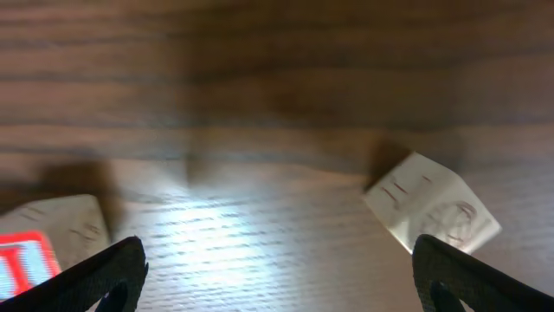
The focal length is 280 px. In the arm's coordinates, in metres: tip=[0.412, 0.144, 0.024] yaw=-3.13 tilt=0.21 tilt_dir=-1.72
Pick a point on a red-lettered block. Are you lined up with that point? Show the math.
Red-lettered block: at (39, 247)
Spot straight below the gripper: (271, 214)
Offset right in the picture ≈ -0.084 m
Offset up in the picture ≈ 0.000 m
Picture right, in the arm's axes = (cos(yaw), sin(yaw)) = (cos(-3.13), sin(-3.13)) = (-1.000, -0.012)
Picture up, in the arm's axes = (-sin(yaw), cos(yaw)) = (0.012, -1.000)
Move = offset right × picture right + offset up × picture up = -0.084 × (-1.000, -0.012) + 0.000 × (0.012, -1.000) = (0.084, 0.001) m
New position = tip + move = (0.412, 0.144) + (0.084, 0.001) = (0.496, 0.145) m
Distance to move = √(0.084² + 0.001²) = 0.084 m
Lined up (within 0.02 m)? 0.084 ≥ 0.02, so no
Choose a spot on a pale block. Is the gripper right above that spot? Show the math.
Pale block: at (432, 212)
Spot straight below the gripper: (271, 214)
Offset right in the picture ≈ 0.055 m
Offset up in the picture ≈ 0.013 m
Picture right, in the arm's axes = (cos(yaw), sin(yaw)) = (cos(-3.13), sin(-3.13)) = (-1.000, -0.012)
Picture up, in the arm's axes = (-sin(yaw), cos(yaw)) = (0.012, -1.000)
Move = offset right × picture right + offset up × picture up = 0.055 × (-1.000, -0.012) + 0.013 × (0.012, -1.000) = (-0.055, -0.014) m
New position = tip + move = (0.412, 0.144) + (-0.055, -0.014) = (0.357, 0.130) m
Distance to move = √((-0.055)² + (-0.014)²) = 0.057 m
Lined up (within 0.02 m)? 0.057 ≥ 0.02, so no
